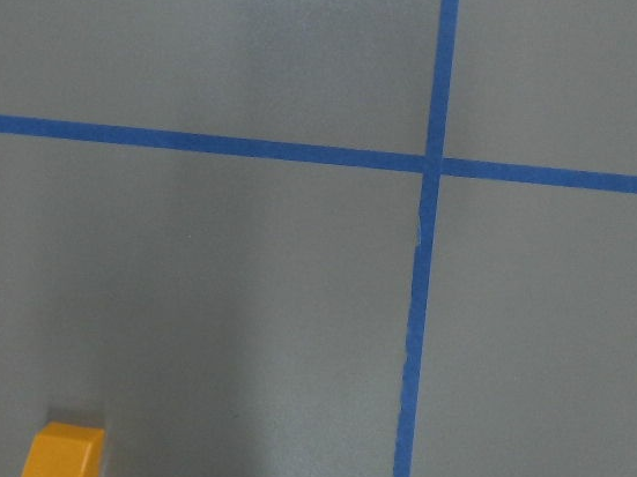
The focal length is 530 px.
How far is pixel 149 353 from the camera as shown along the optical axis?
0.30 metres

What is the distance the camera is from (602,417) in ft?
1.03

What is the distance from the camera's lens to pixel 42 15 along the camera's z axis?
0.954ft

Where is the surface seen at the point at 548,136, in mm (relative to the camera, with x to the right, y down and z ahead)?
(131, -58, 308)

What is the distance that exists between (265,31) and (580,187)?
20.0 centimetres

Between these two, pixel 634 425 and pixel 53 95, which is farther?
pixel 634 425

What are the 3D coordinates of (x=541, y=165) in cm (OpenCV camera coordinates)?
(12.7, -4.2, 30.8)

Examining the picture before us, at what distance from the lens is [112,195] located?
0.971 ft

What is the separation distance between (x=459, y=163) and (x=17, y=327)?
265 mm

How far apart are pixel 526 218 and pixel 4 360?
306 mm

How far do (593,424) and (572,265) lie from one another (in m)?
0.09

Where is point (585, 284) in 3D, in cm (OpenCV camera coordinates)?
(15.3, 2.7, 31.2)

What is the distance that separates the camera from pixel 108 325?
29.8 cm

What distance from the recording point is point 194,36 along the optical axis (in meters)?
0.30

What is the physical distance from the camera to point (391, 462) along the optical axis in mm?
309

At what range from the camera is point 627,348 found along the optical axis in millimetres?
314

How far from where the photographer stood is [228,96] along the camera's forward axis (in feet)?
0.98

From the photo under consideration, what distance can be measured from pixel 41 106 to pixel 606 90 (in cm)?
31.9

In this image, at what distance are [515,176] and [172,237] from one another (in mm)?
197
